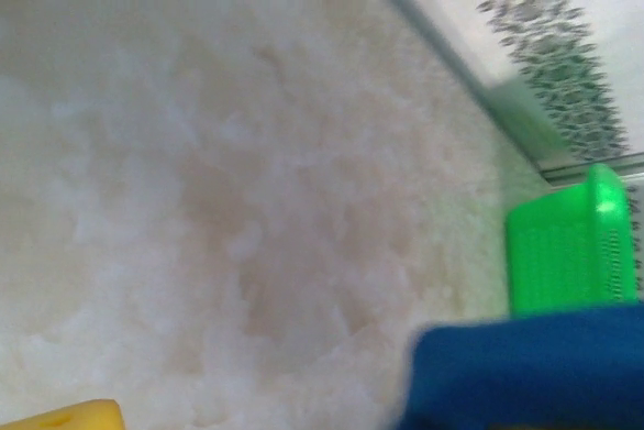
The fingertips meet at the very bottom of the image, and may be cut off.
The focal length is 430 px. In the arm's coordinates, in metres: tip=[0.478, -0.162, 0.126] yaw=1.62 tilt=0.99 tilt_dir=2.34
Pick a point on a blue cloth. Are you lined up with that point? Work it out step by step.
Blue cloth: at (569, 371)
Where the gripper would land if lowered straight down: (88, 378)
Offset right in the image: about 0.012 m
Offset up in the image: about 0.014 m
Image right, in the arm's axes = (cos(yaw), sin(yaw)) = (cos(1.62), sin(1.62)) = (-0.049, 0.999)
Image up, in the arm's axes = (-sin(yaw), cos(yaw)) = (-0.999, -0.049)
Move = offset right * image right + offset up * image up = 0.012 * (-0.049, 0.999) + 0.014 * (-0.999, -0.049) = (-0.015, 0.011) m
Goal = tip + move = (0.478, -0.162) + (-0.015, 0.011) = (0.463, -0.151) m
Distance to move = sqrt((-0.015)^2 + 0.011^2) = 0.019 m
Lined up (within 0.02 m)? 0.019 < 0.02, so yes
